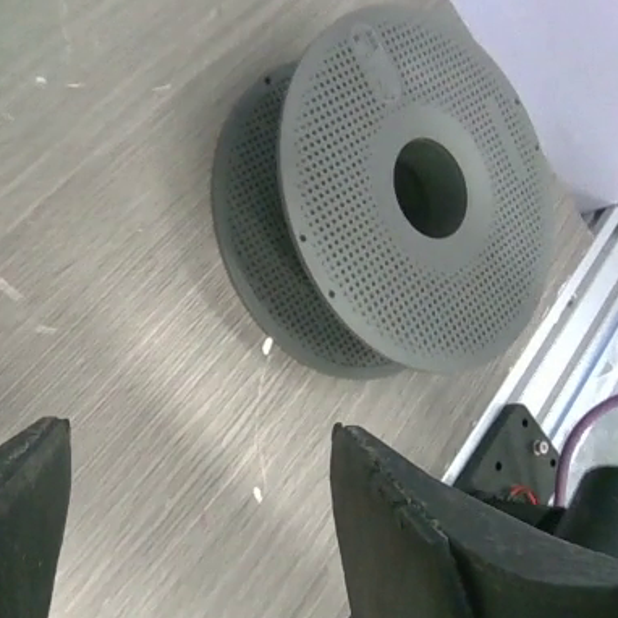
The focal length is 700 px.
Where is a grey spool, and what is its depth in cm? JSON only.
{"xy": [283, 301], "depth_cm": 39.8}
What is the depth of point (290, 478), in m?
0.395
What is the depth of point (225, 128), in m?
0.392
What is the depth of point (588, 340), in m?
0.534
